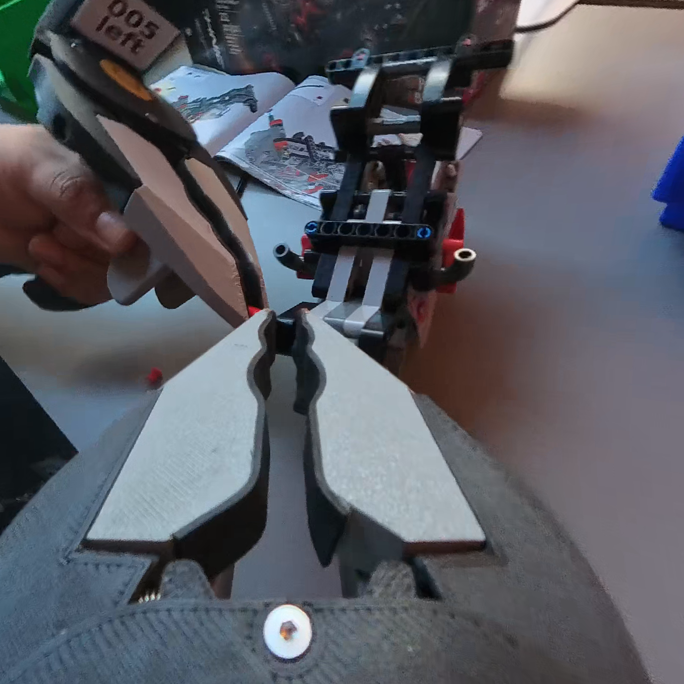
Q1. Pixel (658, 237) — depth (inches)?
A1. 10.3

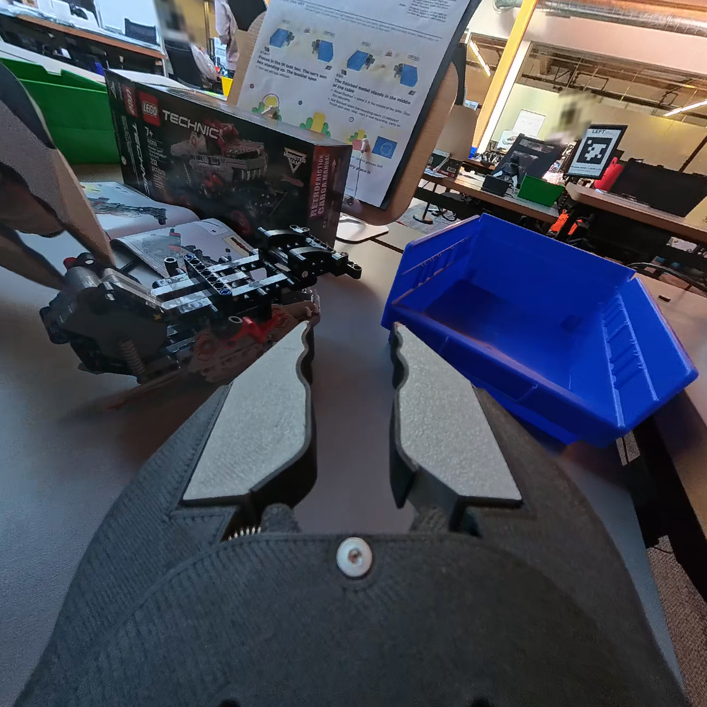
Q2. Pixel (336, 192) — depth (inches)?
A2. 15.4

